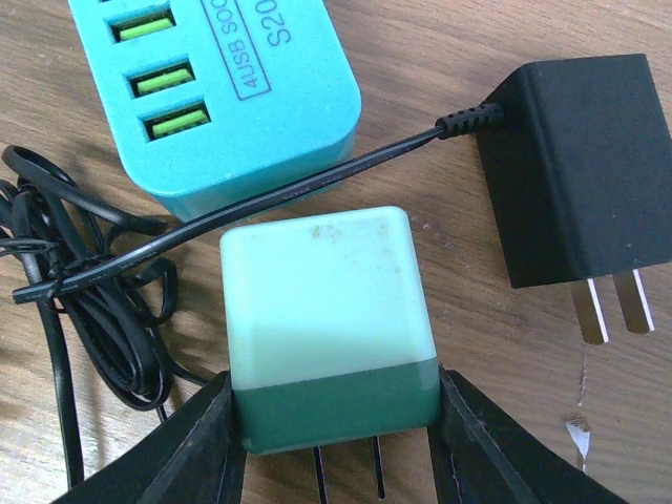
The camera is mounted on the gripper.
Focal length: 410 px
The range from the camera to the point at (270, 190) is 3.4 inches.
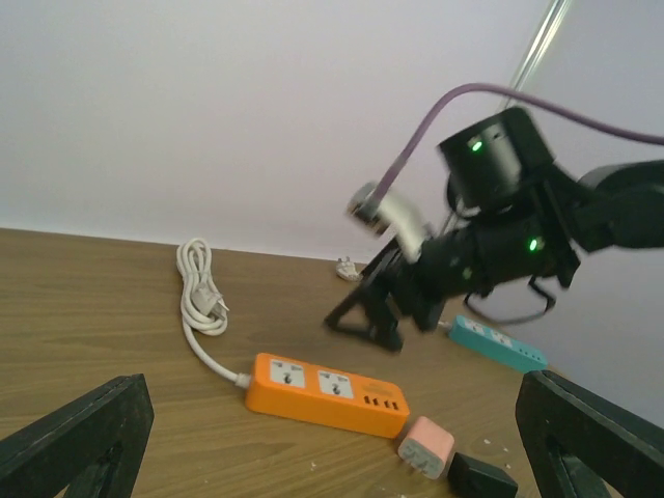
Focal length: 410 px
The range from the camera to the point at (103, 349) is 14.5 inches.
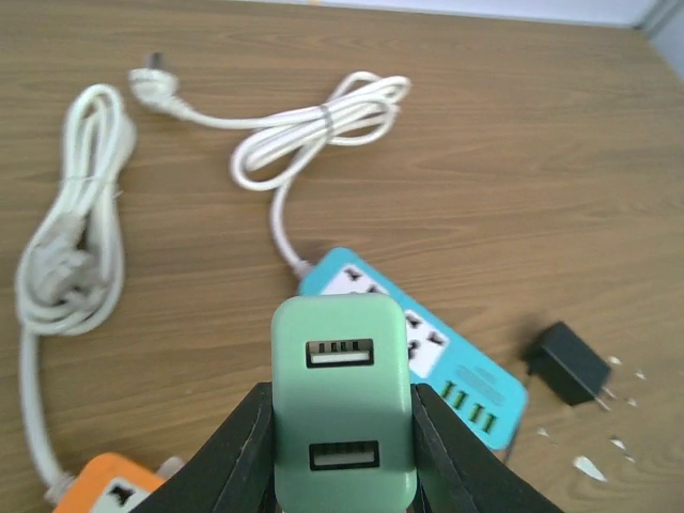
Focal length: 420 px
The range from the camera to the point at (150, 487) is 7.8 inches.
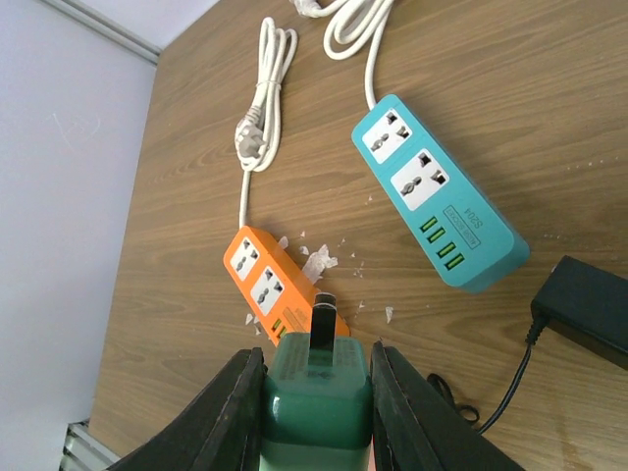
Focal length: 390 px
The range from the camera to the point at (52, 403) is 24.5 inches.
